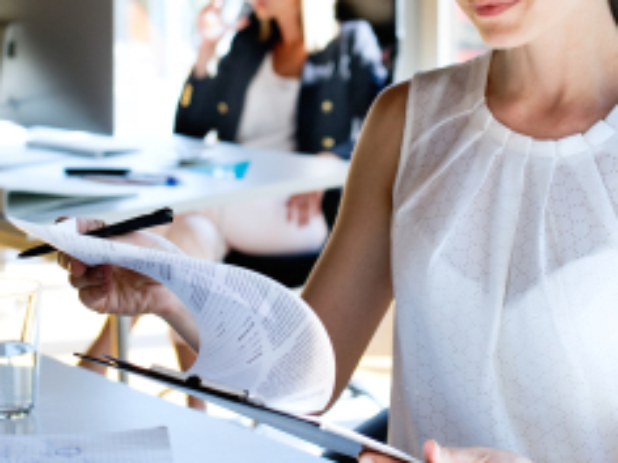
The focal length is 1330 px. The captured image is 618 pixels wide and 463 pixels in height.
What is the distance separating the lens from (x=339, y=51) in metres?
3.29

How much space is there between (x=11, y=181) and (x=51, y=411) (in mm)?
1278

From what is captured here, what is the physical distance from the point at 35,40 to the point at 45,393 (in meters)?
1.40

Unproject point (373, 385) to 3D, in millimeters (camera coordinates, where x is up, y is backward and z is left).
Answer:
(-427, -3720, -180)

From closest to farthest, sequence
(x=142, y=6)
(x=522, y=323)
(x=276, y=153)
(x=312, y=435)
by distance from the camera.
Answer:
1. (x=312, y=435)
2. (x=522, y=323)
3. (x=276, y=153)
4. (x=142, y=6)

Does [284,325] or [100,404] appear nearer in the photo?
[284,325]

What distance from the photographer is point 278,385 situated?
108 cm

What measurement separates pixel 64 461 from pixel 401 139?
1.85ft

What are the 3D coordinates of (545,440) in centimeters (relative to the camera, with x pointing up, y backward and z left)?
(-21, -132, -23)

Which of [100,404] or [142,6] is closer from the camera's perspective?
[100,404]

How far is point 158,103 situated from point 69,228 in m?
4.94

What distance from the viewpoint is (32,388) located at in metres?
1.34

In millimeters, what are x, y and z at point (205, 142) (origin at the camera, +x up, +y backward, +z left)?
(214, -3192, 246)

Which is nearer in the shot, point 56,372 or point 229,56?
point 56,372

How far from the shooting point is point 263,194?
2674mm

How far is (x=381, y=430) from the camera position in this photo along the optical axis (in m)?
1.59

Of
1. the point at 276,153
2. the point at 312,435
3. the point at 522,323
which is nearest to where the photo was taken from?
the point at 312,435

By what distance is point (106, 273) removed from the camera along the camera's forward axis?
1.25m

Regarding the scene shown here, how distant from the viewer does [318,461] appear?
1.17 meters

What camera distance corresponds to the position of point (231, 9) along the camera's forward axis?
3.73 meters

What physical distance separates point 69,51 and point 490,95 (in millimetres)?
1334

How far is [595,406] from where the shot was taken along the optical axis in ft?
4.22

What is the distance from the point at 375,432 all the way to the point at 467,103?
41 cm
